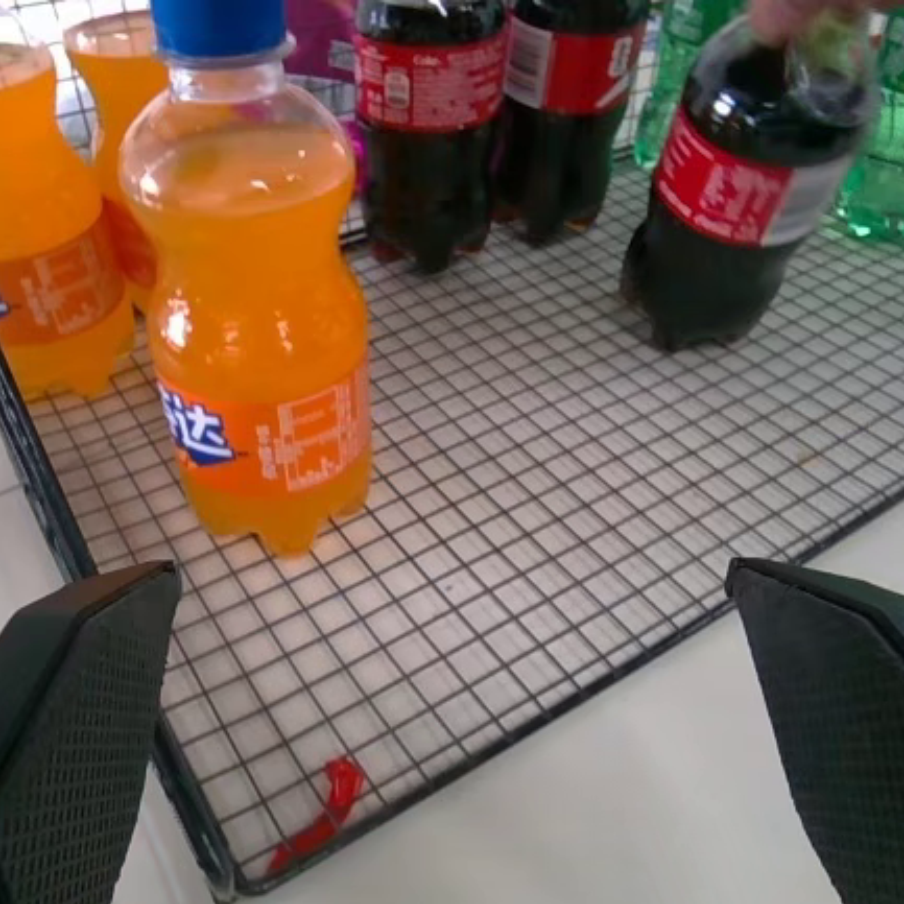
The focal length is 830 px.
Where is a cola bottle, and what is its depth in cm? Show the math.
Position in the image: (767, 134)
Opposite edges: (665, 148), (828, 206)
Size in the image = sqrt((828 - 665)**2 + (206 - 148)**2) = 173 px
Physical size ~ 6.0 cm
Depth = focal length * physical size / size in the image = 830 * 6.0 / 173 = 28.8 cm
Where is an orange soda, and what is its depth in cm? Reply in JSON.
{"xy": [109, 46], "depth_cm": 26.0}
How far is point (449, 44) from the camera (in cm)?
30.4
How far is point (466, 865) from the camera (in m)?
0.197
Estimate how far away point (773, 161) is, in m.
0.267
